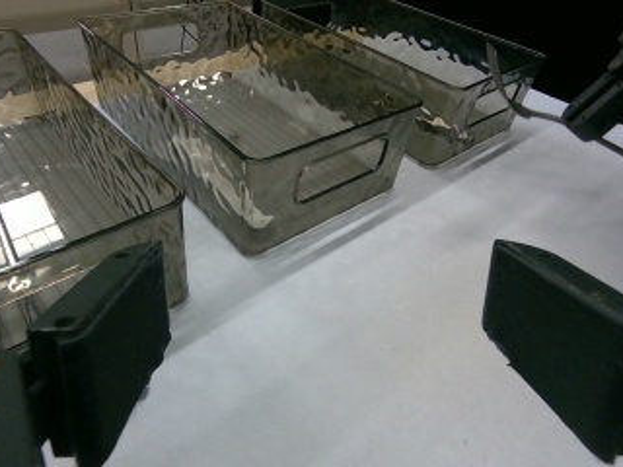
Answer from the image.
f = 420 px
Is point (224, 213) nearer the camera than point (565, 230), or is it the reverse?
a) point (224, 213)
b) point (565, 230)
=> a
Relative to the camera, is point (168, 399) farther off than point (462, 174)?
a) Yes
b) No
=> b
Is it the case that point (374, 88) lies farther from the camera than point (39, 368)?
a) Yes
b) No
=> a
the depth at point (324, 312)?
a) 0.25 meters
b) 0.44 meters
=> a
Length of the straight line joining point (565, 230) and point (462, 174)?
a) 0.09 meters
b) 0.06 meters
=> a
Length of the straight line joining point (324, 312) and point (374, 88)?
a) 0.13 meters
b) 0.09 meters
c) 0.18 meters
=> c
